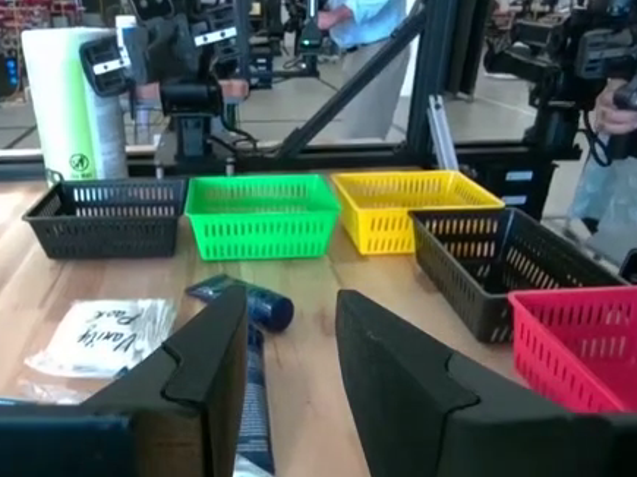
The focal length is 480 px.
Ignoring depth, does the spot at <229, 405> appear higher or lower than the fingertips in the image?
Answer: lower
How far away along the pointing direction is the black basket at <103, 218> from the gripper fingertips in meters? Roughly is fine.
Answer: 0.34 meters
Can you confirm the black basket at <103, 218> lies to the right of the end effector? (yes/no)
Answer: no
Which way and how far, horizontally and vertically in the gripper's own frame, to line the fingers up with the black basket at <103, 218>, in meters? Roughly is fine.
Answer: 0.15 meters left, 0.09 meters down
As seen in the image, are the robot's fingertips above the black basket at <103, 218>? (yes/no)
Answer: no
